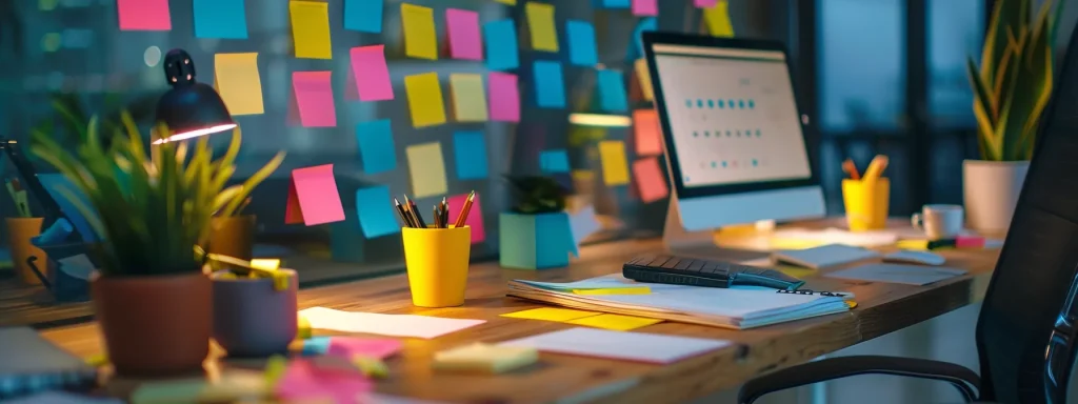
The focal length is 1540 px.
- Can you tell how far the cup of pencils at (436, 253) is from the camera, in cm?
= 214.6
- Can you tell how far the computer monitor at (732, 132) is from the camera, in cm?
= 287.3
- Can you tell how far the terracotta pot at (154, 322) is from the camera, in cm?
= 172.4
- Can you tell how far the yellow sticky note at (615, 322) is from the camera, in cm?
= 200.7
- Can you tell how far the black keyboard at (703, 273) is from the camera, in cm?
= 223.9
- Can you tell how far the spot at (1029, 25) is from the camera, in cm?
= 321.9
